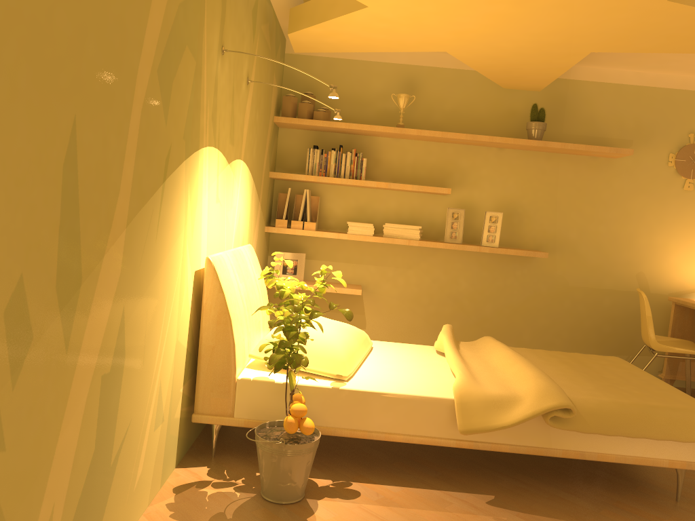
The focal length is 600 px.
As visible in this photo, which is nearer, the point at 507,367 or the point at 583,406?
the point at 583,406

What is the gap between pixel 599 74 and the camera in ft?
15.0

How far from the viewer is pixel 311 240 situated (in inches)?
186

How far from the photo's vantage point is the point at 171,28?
6.43 feet

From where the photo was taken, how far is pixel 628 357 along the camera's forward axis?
4.76 meters

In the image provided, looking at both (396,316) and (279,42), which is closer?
(279,42)

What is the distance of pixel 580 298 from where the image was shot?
472 centimetres

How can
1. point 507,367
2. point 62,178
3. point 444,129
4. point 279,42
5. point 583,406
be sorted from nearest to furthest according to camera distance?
1. point 62,178
2. point 583,406
3. point 507,367
4. point 279,42
5. point 444,129

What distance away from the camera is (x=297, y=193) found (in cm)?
469

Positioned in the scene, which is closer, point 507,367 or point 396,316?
point 507,367

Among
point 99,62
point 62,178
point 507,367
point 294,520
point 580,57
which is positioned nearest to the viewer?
point 62,178

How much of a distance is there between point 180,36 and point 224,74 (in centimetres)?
70

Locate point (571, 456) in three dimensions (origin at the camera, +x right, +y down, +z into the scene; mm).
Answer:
(961, 839, 2579)

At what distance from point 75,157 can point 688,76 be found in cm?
468

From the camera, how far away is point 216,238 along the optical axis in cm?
288

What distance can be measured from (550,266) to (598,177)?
0.78m

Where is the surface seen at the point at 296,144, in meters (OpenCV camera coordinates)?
(-0.39, -0.90, 4.66)

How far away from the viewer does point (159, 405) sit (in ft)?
7.26

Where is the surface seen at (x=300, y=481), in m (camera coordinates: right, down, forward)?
(-0.18, 0.85, 2.31)

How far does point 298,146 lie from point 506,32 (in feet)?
6.40

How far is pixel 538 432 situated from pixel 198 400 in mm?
1467

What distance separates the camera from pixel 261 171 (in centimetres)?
403

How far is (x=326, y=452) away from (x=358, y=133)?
8.34 ft
